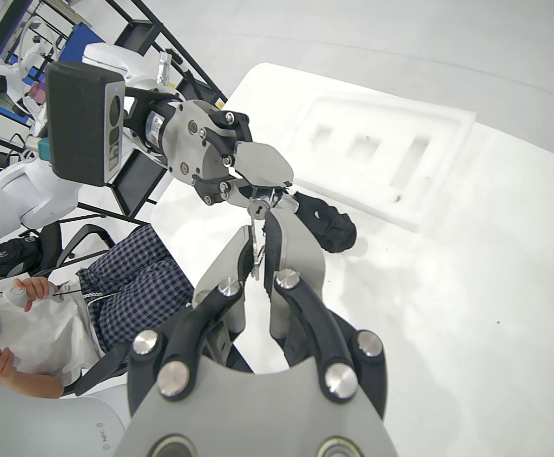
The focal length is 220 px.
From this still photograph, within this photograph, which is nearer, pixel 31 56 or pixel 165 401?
pixel 165 401

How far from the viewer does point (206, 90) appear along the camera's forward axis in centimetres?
103.3

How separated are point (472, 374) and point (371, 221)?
26.3 centimetres

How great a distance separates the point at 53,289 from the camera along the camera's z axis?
0.677m

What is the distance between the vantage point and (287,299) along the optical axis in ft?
0.273

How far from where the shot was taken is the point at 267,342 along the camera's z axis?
42.8 cm

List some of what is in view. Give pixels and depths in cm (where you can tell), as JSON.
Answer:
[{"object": "metal key", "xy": [255, 257]}, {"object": "white foam tray", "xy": [386, 142], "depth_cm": 39.4}]

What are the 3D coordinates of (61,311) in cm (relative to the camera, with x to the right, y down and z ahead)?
(-68.4, 26.3, 63.2)

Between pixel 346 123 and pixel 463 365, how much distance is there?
0.440 m

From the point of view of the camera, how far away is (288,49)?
1463 mm

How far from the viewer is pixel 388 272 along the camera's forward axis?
37.3 centimetres

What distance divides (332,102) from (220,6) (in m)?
2.573

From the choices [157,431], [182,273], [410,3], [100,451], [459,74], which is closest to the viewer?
[157,431]

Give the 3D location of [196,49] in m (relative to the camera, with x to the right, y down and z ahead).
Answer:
(-0.773, -1.709, 1.963)

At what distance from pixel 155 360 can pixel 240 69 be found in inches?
78.97

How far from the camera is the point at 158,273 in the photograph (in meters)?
0.680

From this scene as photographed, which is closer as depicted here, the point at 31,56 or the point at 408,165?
the point at 408,165

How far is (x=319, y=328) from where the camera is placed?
7.1 centimetres
